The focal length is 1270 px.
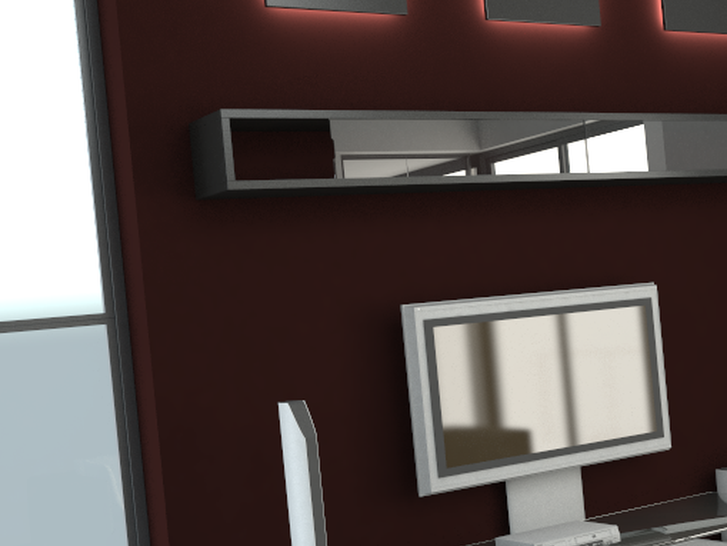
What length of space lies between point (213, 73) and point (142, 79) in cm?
30

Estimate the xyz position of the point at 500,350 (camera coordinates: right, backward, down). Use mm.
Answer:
(597, -5480, 339)

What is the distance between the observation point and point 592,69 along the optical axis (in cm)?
613

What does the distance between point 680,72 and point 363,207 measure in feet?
6.72

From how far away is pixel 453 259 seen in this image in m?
5.63

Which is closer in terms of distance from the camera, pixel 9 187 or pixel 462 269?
pixel 9 187

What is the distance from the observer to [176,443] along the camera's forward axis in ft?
16.1

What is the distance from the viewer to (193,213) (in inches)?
198

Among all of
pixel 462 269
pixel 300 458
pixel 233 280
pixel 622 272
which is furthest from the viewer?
pixel 622 272

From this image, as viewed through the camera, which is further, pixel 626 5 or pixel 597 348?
pixel 626 5

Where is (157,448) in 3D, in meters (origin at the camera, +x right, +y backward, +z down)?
(-0.79, -4.89, 0.67)

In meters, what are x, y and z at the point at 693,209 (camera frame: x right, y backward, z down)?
(1.68, -6.41, -0.32)

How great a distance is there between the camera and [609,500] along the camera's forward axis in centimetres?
598

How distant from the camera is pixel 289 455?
15.7 ft

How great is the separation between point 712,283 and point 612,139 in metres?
1.15

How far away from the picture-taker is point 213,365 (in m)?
5.01

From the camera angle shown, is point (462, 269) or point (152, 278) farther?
point (462, 269)

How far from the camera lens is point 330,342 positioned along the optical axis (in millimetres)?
5283

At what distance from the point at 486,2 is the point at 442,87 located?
0.46m

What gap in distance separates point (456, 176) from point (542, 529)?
1.52 m

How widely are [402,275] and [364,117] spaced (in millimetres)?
755

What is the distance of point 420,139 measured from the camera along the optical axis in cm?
524

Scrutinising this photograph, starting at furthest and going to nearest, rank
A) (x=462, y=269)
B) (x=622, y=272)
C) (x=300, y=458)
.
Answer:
(x=622, y=272), (x=462, y=269), (x=300, y=458)
